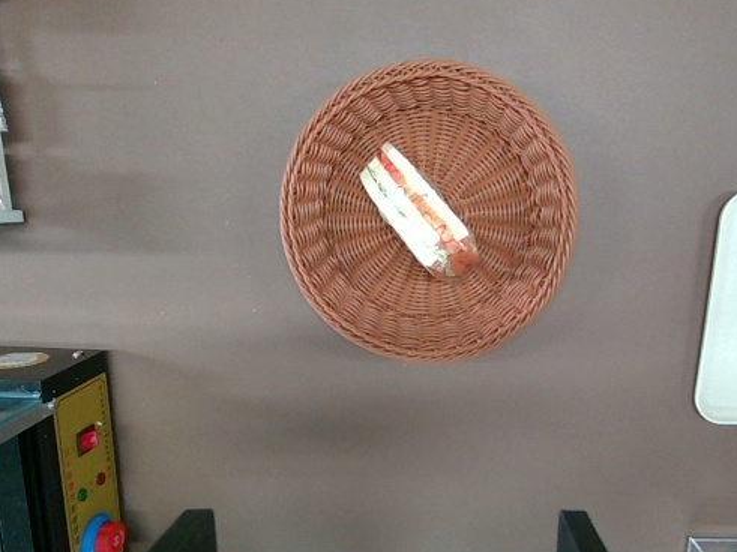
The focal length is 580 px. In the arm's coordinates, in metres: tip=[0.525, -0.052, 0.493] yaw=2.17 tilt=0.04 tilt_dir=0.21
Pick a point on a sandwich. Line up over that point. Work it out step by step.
Sandwich: pixel (419, 213)
Spot straight below the gripper: (427, 292)
Error right in the picture ≈ -0.004 m
Error up in the picture ≈ 0.084 m
Picture right, in the arm's axes = (cos(yaw), sin(yaw)) = (cos(2.17), sin(2.17)) = (-0.564, 0.826)
Picture up, in the arm's axes = (-sin(yaw), cos(yaw)) = (-0.826, -0.564)
Move = error right × picture right + error up × picture up = -0.004 × (-0.564, 0.826) + 0.084 × (-0.826, -0.564) = (-0.067, -0.051) m
Target = tip + move = (0.525, -0.052) + (-0.067, -0.051) = (0.458, -0.103) m
Distance to move = √((-0.067)² + (-0.051)²) = 0.084 m
Lined up already (within 0.02 m)? 0.084 ≥ 0.02, so no
